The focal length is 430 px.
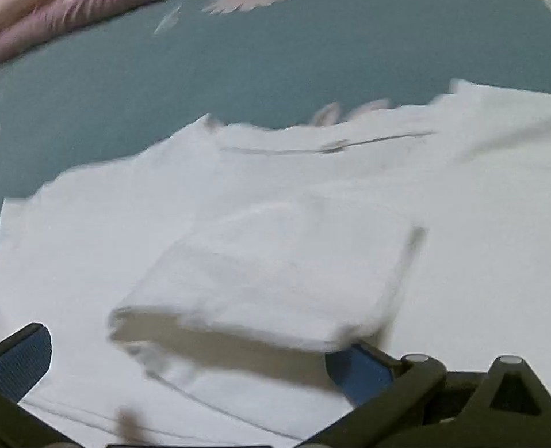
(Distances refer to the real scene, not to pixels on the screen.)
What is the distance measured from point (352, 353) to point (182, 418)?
0.280 feet

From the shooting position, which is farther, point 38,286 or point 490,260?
point 38,286

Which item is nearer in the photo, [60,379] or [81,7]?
[60,379]

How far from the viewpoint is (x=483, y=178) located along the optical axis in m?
0.199

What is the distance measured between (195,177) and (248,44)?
210mm

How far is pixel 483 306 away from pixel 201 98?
28.9 cm

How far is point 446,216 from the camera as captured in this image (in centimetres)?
19.3

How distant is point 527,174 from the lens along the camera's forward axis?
19.0 cm

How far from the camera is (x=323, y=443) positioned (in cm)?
6.3

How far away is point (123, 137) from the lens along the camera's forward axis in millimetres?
355

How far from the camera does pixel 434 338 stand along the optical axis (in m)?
0.155

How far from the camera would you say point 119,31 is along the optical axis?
0.647m

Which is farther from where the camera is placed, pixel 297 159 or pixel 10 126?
pixel 10 126

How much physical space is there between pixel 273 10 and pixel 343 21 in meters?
0.117

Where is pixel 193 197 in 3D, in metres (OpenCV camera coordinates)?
(-0.050, -0.016, 0.261)

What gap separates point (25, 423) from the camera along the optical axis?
0.058 meters

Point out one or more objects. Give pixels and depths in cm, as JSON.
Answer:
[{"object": "white shirt", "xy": [492, 238], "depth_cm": 17.6}, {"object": "teal bed", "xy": [101, 78], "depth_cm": 49.9}]

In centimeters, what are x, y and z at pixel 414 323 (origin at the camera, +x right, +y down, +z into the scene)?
(5.7, 3.9, 16.3)
